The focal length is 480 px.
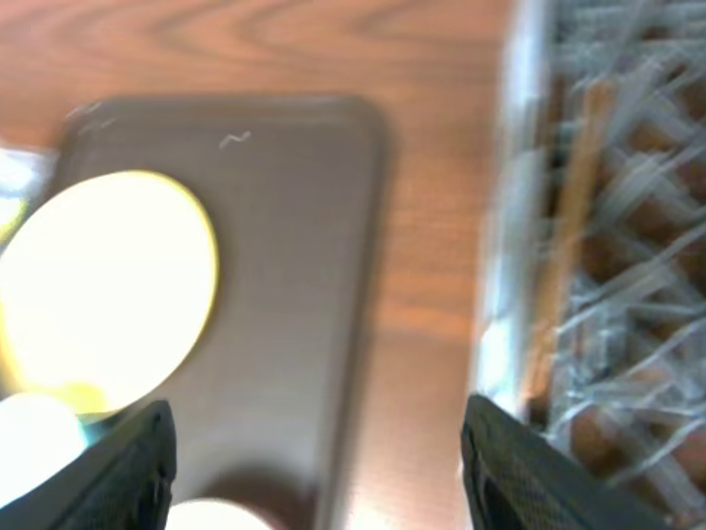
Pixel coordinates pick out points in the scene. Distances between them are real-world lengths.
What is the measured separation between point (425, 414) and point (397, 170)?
0.17m

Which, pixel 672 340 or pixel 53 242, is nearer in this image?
pixel 672 340

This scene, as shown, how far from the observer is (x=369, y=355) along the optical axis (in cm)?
32.4

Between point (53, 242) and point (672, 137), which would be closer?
point (672, 137)

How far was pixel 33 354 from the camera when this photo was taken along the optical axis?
0.37 m

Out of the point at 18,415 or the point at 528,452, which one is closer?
the point at 528,452

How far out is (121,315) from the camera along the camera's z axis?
361 millimetres

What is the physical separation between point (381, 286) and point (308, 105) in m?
0.16

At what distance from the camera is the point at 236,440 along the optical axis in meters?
0.32

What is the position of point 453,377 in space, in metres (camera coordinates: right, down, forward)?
(0.063, 0.072, 0.312)

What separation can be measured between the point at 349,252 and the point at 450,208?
0.252ft

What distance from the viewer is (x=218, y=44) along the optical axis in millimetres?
414

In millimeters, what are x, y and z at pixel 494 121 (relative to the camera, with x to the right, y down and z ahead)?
(100, -102, 349)

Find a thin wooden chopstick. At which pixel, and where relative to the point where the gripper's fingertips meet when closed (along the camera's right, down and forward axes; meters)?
(571, 221), offset (0.144, -0.061, 0.216)

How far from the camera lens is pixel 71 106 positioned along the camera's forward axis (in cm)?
43.1

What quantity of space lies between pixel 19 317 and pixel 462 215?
36.6 centimetres

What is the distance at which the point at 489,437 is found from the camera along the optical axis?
0.08m

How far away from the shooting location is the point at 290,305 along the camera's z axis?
34.0 centimetres
